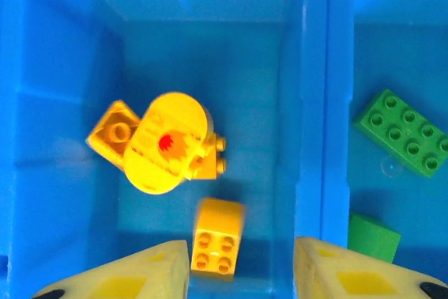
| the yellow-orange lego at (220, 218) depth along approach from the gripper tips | 10.3 cm |
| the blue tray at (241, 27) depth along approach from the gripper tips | 18.7 cm |
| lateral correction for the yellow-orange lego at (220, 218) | left |
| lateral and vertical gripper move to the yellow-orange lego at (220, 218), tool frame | 1.3 cm left / 7.5 cm down |
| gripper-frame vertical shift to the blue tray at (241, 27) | 4.6 cm up |
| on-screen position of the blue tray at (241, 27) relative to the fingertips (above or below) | above |
